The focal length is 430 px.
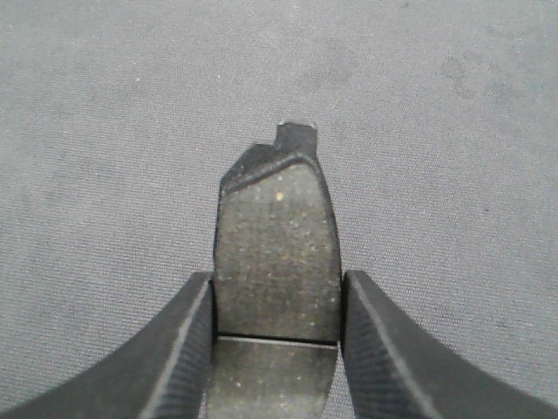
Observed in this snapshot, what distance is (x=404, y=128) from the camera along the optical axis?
380 millimetres

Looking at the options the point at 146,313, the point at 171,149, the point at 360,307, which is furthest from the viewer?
the point at 171,149

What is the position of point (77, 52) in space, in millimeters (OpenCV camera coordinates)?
(-196, -138, 423)

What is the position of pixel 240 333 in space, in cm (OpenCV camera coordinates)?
(-1.0, 3.5, 11.0)

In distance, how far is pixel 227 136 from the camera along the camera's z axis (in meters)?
0.371

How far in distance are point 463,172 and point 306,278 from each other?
0.291 metres

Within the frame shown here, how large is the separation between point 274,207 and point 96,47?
0.395 metres

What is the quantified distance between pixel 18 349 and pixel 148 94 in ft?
0.749

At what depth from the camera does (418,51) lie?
430mm

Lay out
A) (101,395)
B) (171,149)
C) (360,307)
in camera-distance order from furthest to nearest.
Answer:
1. (171,149)
2. (360,307)
3. (101,395)

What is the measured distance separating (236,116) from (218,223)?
28.6 cm

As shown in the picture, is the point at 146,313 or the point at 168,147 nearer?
the point at 146,313

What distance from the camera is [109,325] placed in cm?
29.1

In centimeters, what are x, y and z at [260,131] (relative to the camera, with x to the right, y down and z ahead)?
(-1.6, -5.6, 37.5)

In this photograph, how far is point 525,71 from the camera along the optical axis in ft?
1.386

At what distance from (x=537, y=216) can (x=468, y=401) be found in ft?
1.077

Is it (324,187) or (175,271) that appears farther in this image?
(175,271)

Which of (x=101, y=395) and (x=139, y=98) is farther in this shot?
(x=139, y=98)

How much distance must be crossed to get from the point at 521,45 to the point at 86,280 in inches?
17.93

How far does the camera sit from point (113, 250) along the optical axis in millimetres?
319

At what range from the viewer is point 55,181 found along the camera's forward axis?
1.145 ft

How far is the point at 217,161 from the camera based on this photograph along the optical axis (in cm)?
35.9

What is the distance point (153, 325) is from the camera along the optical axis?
0.089m
